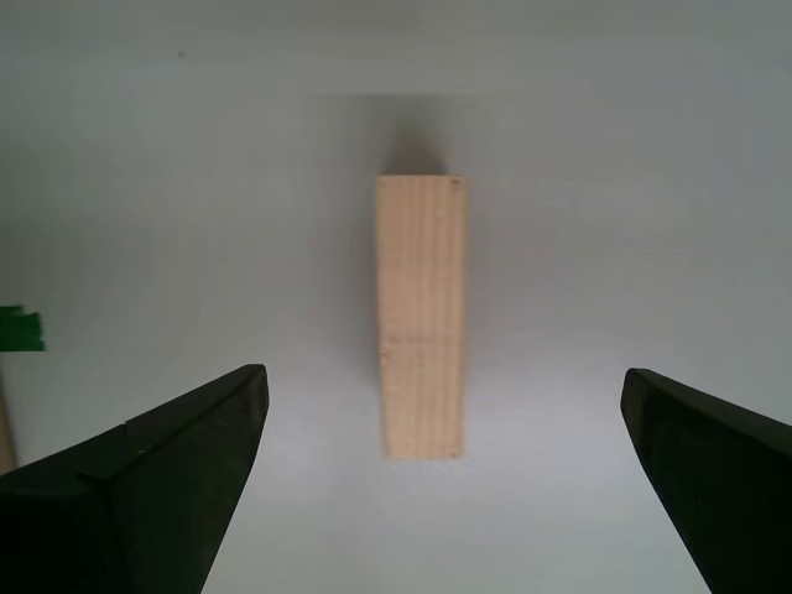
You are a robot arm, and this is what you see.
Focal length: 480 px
How wide does the wooden block @ column 422, row 209 measure? Use mm. Digits only. 35
Give the depth of the wooden block @ column 422, row 209 relative to the camera. Use mm. Digits only. 192
The wooden block @ column 422, row 209 length? Use mm. Digits only. 122
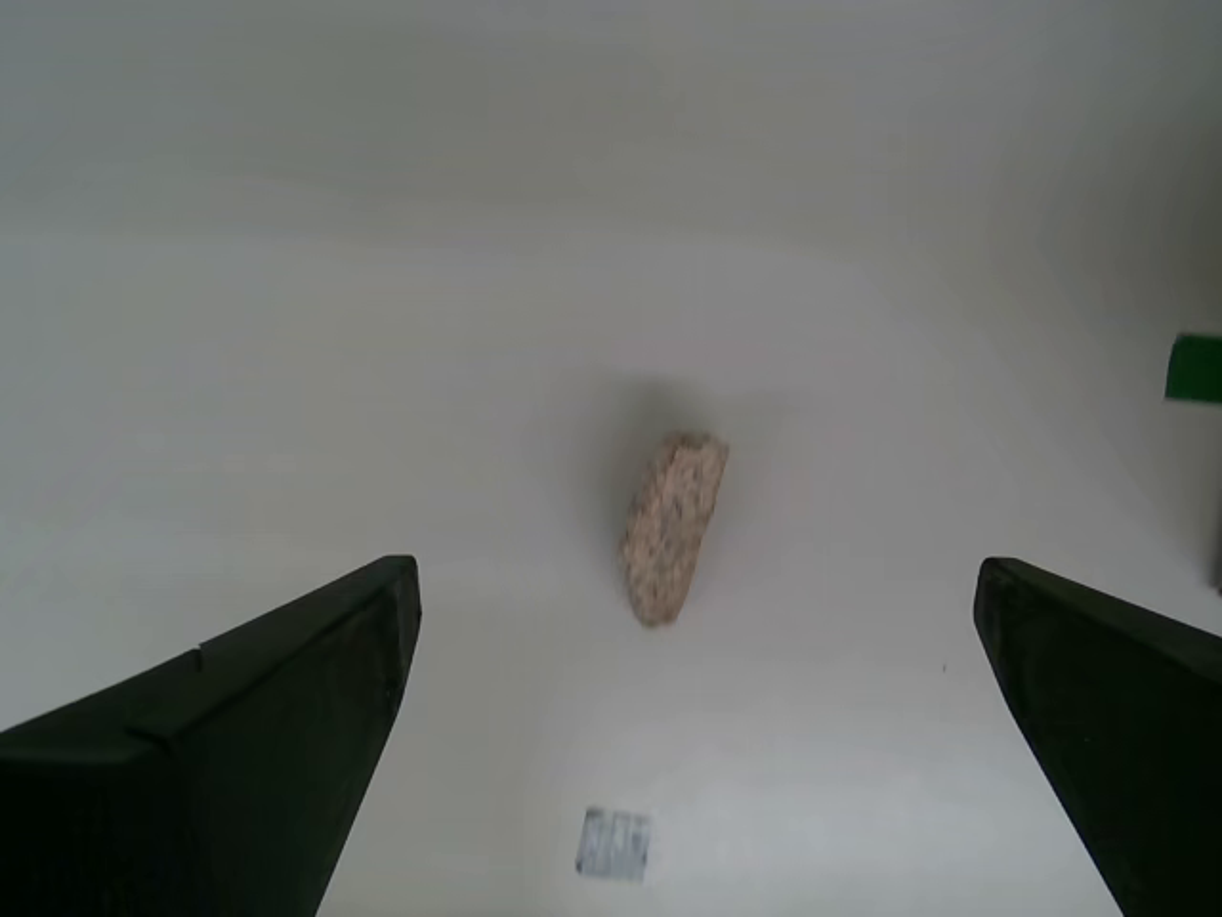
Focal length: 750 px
Give the depth of the rock relative to the camera. Use mm. Digits only. 233
The rock length? Use mm. Digits only. 63
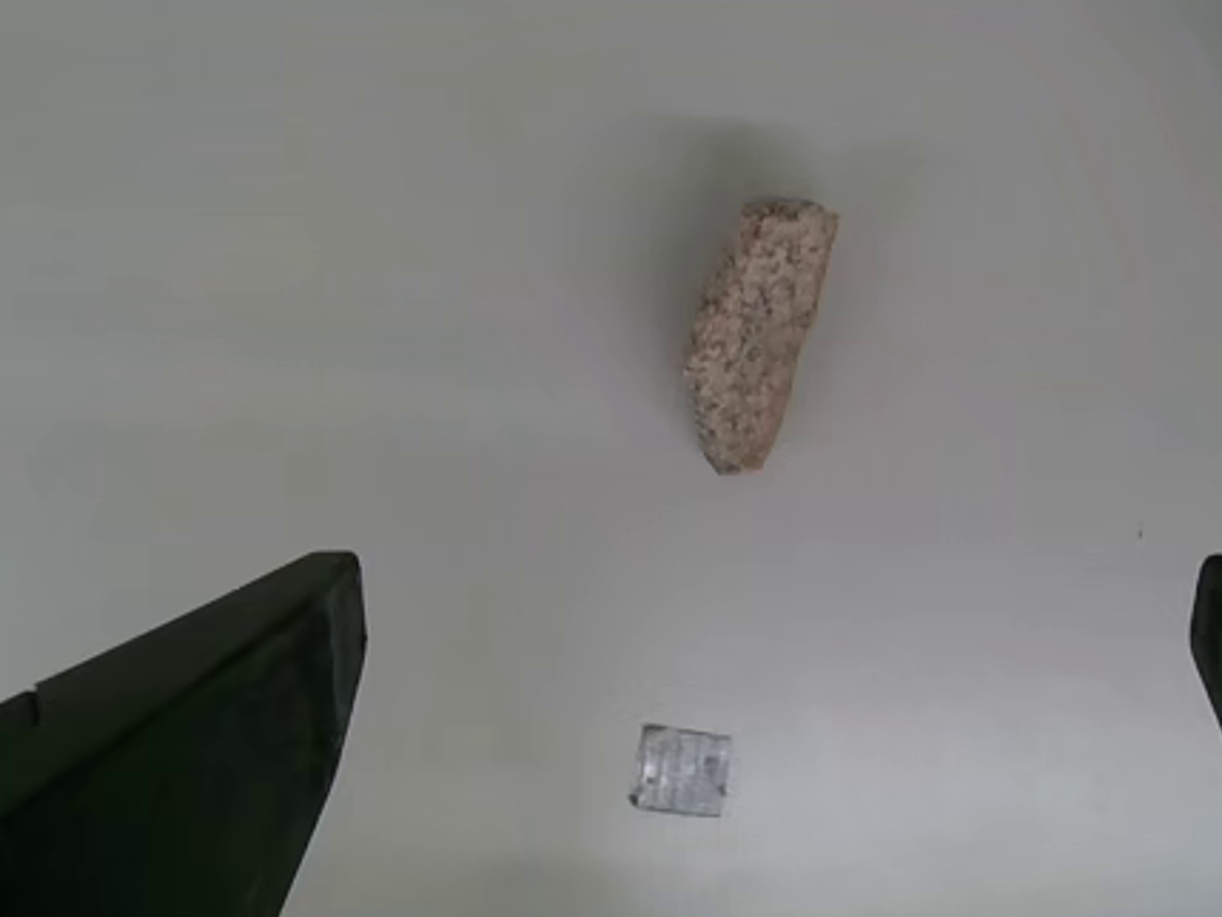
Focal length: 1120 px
Give the depth of the rock relative to the camera. Use mm. Digits only. 249
